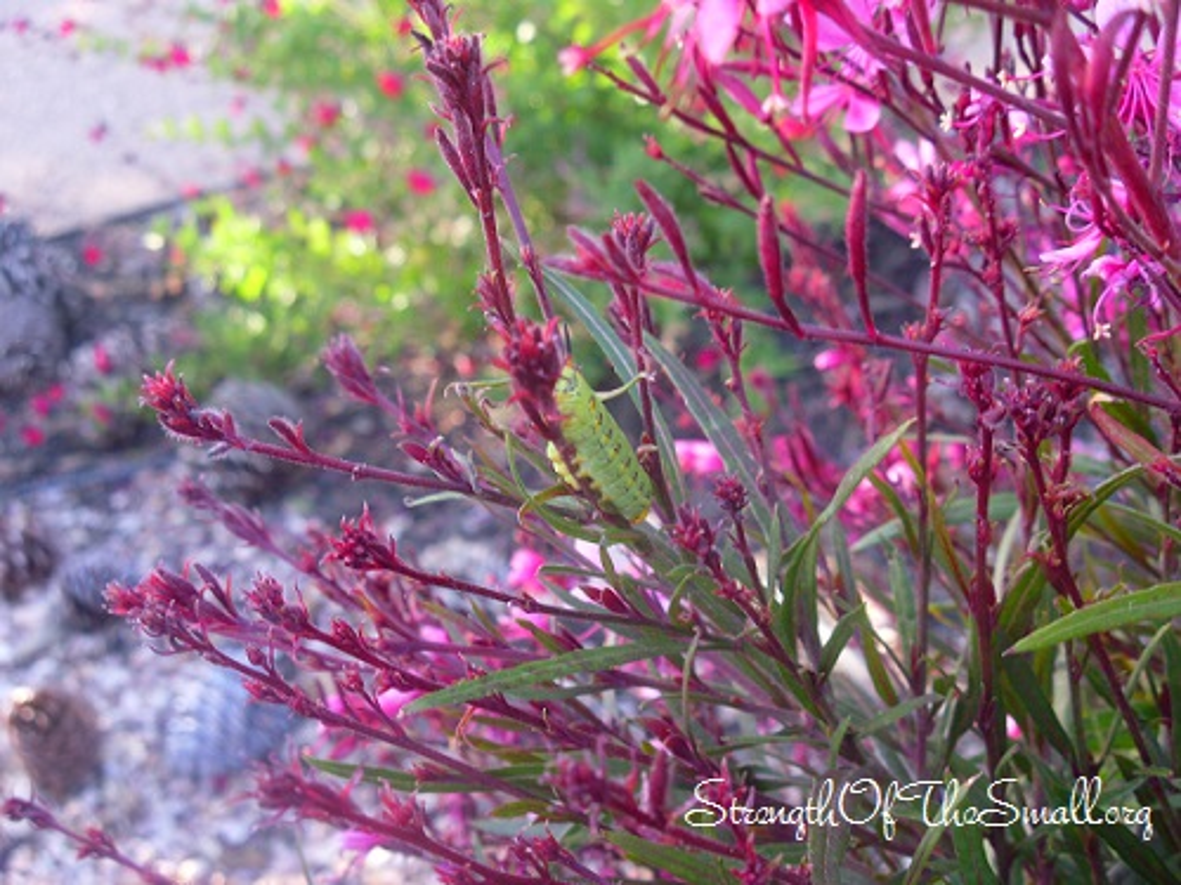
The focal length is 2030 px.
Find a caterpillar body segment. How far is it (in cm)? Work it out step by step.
Location: (598, 451)
Edge pixels: (558, 378), (636, 522)
Size in the image = sqrt((636 - 558)^2 + (522 - 378)^2) = 164 px
Physical size ≈ 3.3 cm
Depth = focal length * physical size / size in the image = 2030 * 3.3 / 164 = 40.8 cm
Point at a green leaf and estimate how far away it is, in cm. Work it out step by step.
Location: (546, 671)
Edge pixels: (405, 709), (686, 640)
Size in the image = sqrt((686 - 405)^2 + (709 - 640)^2) = 289 px
Physical size ≈ 6.1 cm
Depth = focal length * physical size / size in the image = 2030 * 6.1 / 289 = 42.8 cm
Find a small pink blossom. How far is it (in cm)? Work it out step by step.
Location: (839, 105)
Edge pixels: (792, 102), (879, 114)
Size in the image = sqrt((879 - 792)^2 + (114 - 102)^2) = 88 px
Physical size ≈ 1.9 cm
Depth = focal length * physical size / size in the image = 2030 * 1.9 / 88 = 43.8 cm
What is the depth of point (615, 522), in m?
0.424
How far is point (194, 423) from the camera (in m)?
0.407
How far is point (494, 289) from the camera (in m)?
0.410
